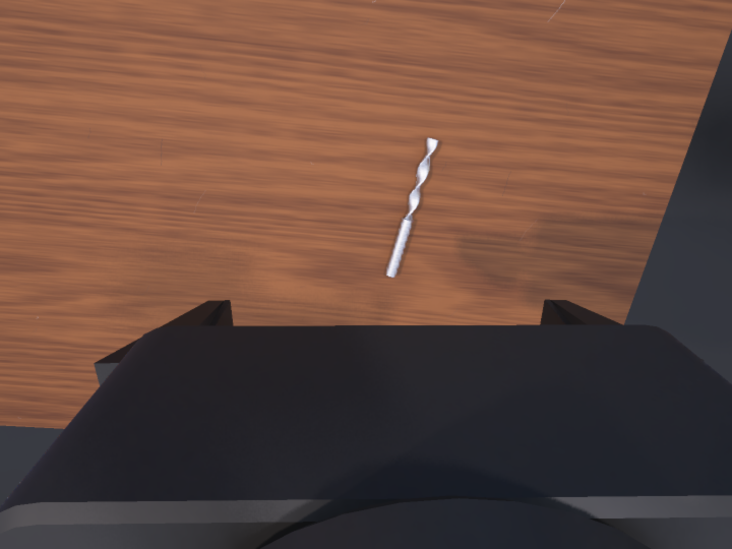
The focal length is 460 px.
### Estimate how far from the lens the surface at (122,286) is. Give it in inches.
12.7

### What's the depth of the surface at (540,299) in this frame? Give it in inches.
13.2

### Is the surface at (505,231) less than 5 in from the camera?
no

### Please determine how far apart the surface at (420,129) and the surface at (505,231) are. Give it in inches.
3.5

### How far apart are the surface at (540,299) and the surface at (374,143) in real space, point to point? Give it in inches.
6.4

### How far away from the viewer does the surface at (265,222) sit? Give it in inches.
12.1

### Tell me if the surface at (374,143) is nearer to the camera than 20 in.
yes

